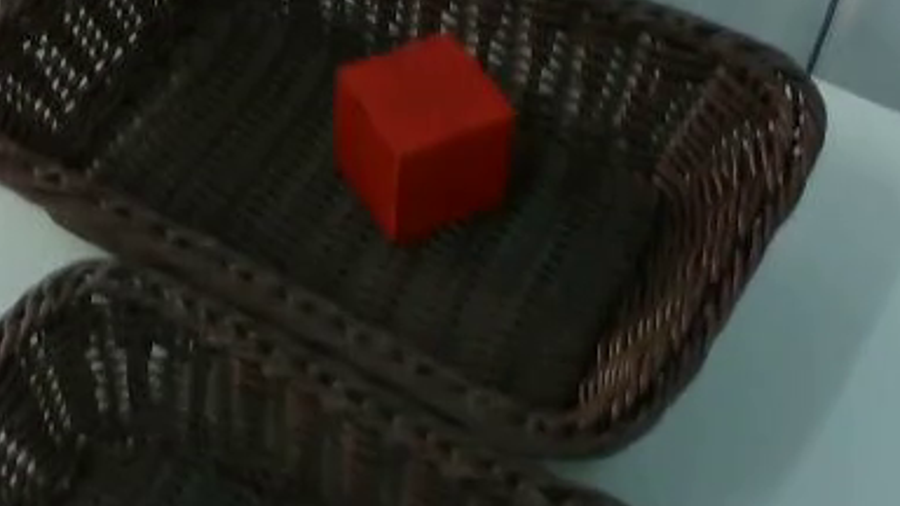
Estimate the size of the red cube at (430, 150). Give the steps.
Real size ~ 6.7 cm
Opposite edges: (388, 51), (460, 219)
Apparent size = sqrt((460 - 388)**2 + (219 - 51)**2) = 183 px
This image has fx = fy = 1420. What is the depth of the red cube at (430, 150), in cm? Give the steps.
Distance from the camera = focal length * real size / apparent size = 1420 * 6.7 / 183 = 52.0 cm
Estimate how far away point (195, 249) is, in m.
0.475
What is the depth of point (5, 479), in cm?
47.6
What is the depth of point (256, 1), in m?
0.600
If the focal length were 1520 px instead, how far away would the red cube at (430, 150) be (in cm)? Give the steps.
Distance from the camera = focal length * real size / apparent size = 1520 * 6.7 / 183 = 55.7 cm
